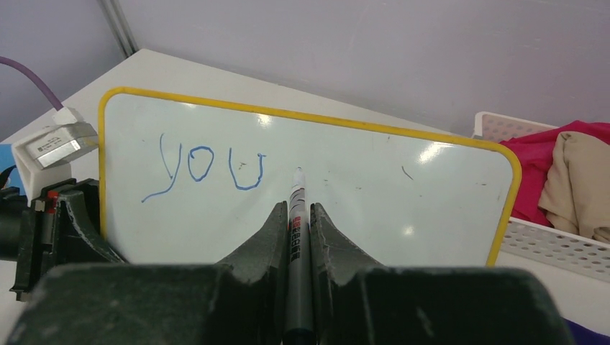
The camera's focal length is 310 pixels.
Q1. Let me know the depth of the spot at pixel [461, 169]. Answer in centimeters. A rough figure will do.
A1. 24 cm.

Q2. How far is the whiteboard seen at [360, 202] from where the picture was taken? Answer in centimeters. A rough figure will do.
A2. 25 cm.

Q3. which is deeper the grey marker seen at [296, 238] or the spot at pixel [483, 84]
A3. The spot at pixel [483, 84].

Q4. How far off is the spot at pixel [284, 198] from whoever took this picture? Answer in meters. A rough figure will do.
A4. 0.26 m.

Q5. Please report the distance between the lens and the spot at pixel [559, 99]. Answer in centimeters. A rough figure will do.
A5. 50 cm.

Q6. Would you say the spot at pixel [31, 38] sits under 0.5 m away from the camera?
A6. No.

